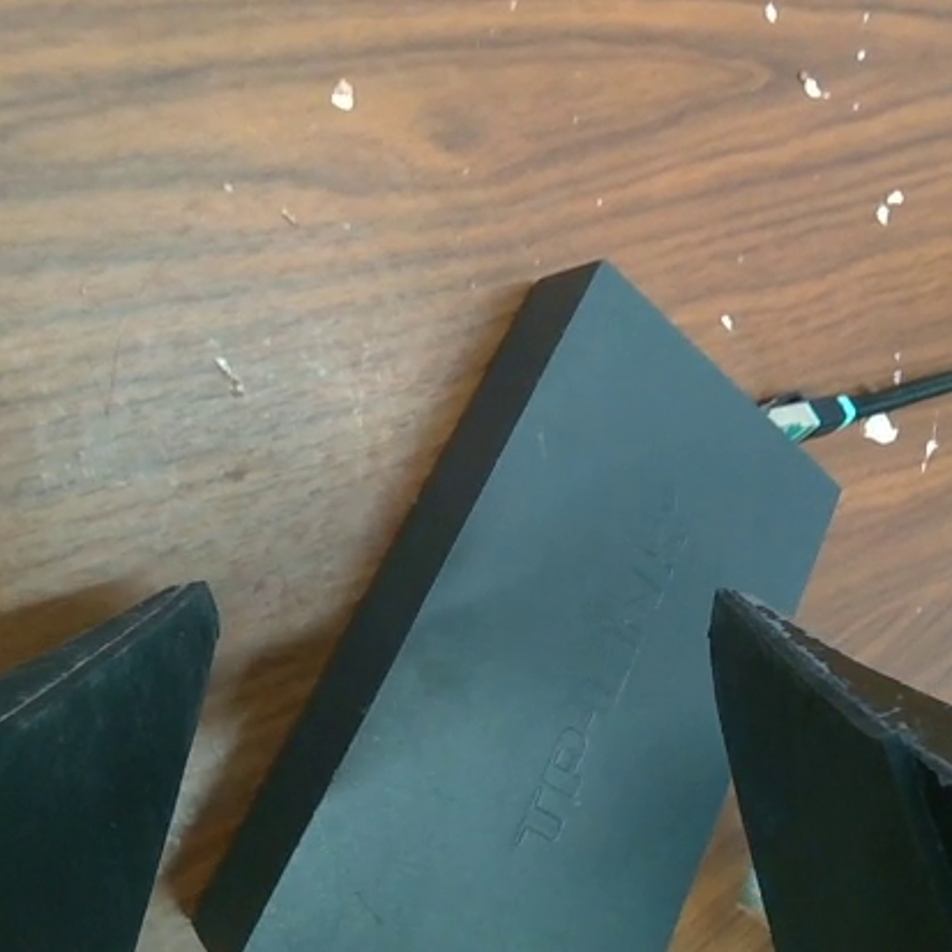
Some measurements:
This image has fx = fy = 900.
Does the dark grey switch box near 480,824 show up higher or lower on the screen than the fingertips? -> lower
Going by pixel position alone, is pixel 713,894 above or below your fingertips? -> below
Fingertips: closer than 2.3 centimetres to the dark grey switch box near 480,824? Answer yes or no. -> no
